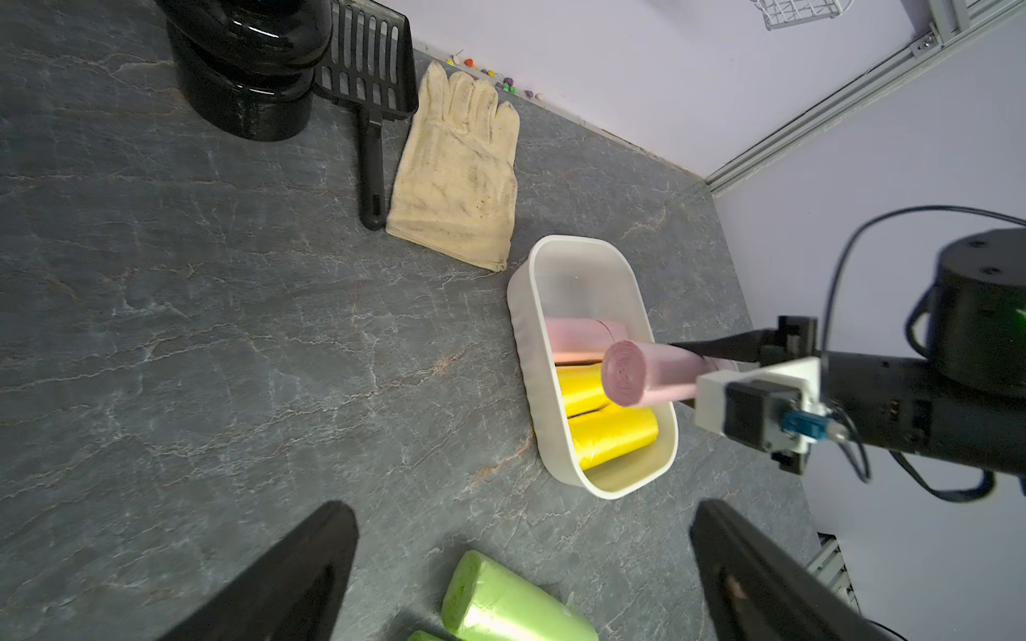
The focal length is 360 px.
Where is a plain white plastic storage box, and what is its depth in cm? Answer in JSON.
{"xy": [575, 276], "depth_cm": 46.8}
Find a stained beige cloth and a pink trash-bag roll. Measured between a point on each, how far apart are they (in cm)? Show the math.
Stained beige cloth: at (454, 192), depth ≈ 39.4 cm
Pink trash-bag roll: at (582, 339), depth ≈ 38.4 cm
Difference across the image ≈ 20.4 cm
Depth difference = 39.4 - 38.4 = 1.0 cm
Total distance = √(difference across the image² + depth difference²) = √(20.4² + 1.0²) = 20.4 cm
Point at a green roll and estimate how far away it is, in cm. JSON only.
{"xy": [493, 606], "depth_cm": 25.9}
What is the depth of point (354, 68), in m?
0.35
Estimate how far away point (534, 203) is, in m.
0.47
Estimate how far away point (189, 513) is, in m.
0.22
